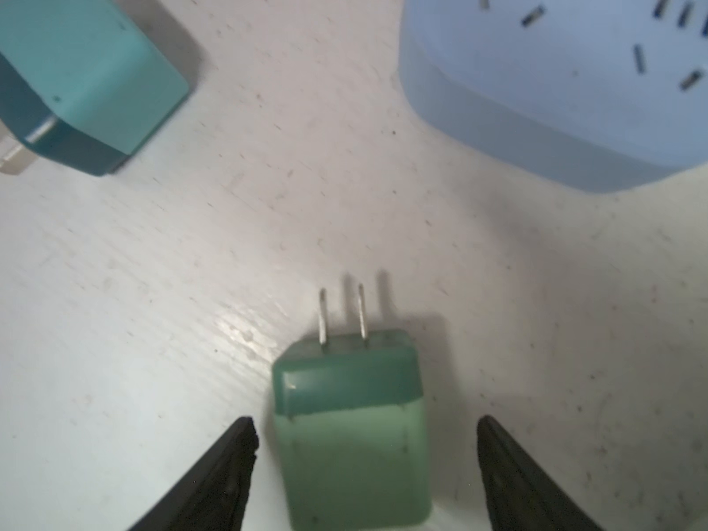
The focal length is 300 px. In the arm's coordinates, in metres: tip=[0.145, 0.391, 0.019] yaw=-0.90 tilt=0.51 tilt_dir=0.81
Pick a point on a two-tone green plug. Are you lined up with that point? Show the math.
Two-tone green plug: at (350, 427)
Where the gripper would land: (362, 431)
Gap right in the image ≈ -0.003 m
Gap up in the image ≈ 0.007 m
Image right, in the arm's axes = (cos(yaw), sin(yaw)) = (cos(-0.90), sin(-0.90)) = (0.622, -0.783)
Image up, in the arm's axes = (-sin(yaw), cos(yaw)) = (0.783, 0.622)
Move = gap right * image right + gap up * image up = -0.003 * (0.622, -0.783) + 0.007 * (0.783, 0.622) = (0.004, 0.007) m
Goal = tip + move = (0.145, 0.391) + (0.004, 0.007) = (0.149, 0.398) m
Distance to move = sqrt(0.004^2 + 0.007^2) = 0.008 m
Lined up (within 0.02 m)? 0.008 < 0.02, so yes
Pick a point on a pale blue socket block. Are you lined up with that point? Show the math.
Pale blue socket block: at (609, 83)
Where the gripper would land: (362, 431)
Gap right in the image ≈ 0.064 m
Gap up in the image ≈ 0.091 m
Image right, in the arm's axes = (cos(yaw), sin(yaw)) = (cos(-0.90), sin(-0.90)) = (0.622, -0.783)
Image up, in the arm's axes = (-sin(yaw), cos(yaw)) = (0.783, 0.622)
Move = gap right * image right + gap up * image up = 0.064 * (0.622, -0.783) + 0.091 * (0.783, 0.622) = (0.111, 0.006) m
Goal = tip + move = (0.145, 0.391) + (0.111, 0.006) = (0.256, 0.397) m
Distance to move = sqrt(0.111^2 + 0.006^2) = 0.111 m
Lined up (within 0.02 m)? 0.111 >= 0.02, so no
